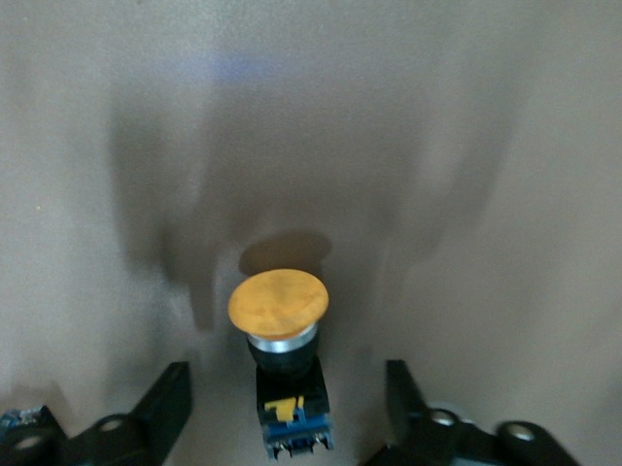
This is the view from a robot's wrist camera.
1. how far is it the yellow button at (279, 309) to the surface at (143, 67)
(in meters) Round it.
0.10 meters
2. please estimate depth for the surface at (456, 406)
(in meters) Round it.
0.22 meters
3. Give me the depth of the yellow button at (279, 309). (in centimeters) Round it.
14 centimeters
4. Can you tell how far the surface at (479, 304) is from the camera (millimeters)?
190 millimeters
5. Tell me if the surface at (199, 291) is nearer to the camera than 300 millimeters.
Yes
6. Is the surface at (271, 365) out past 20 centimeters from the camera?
No
